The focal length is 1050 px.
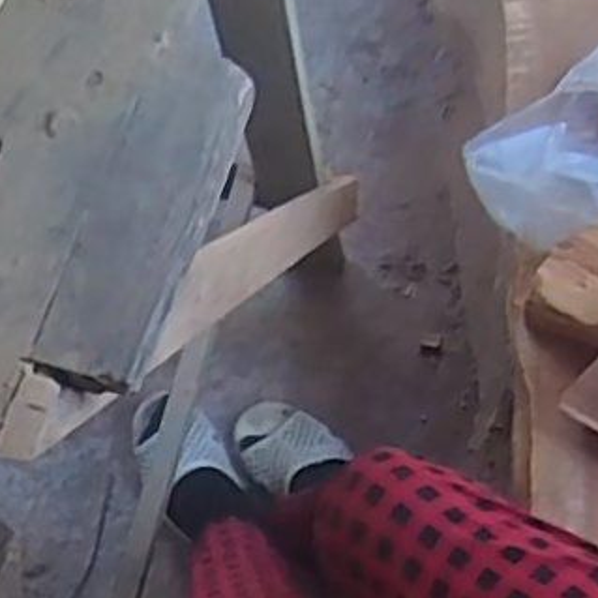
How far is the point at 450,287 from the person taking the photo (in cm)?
123.0

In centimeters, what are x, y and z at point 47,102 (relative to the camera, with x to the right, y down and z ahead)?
(-13.1, -10.3, 57.4)

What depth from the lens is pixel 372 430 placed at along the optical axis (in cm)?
114.5

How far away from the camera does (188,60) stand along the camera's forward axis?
58.4 centimetres

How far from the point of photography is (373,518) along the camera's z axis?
613 millimetres

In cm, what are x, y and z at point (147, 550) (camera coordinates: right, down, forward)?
(-13.2, 21.9, 91.4)

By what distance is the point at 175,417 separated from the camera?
984 mm

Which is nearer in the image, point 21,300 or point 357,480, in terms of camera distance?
point 21,300

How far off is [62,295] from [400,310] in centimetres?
74.9

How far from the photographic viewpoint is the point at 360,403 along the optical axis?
3.813 ft

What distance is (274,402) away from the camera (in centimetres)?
115.7

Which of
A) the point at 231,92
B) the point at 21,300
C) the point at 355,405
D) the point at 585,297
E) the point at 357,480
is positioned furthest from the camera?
the point at 355,405

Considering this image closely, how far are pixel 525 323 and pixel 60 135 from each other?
0.400 meters

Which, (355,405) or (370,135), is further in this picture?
(370,135)

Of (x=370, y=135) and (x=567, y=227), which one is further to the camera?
(x=370, y=135)

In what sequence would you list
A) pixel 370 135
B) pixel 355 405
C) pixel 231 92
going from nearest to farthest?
pixel 231 92 < pixel 355 405 < pixel 370 135

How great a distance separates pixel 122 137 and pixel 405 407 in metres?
0.663

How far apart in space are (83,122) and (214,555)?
1.512 feet

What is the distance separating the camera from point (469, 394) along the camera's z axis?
1.135 metres

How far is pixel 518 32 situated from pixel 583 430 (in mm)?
506

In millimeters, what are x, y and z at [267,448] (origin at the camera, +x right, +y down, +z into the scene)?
(-34, 159, 1105)

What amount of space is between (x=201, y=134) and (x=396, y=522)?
245mm

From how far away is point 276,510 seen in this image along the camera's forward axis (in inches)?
38.31
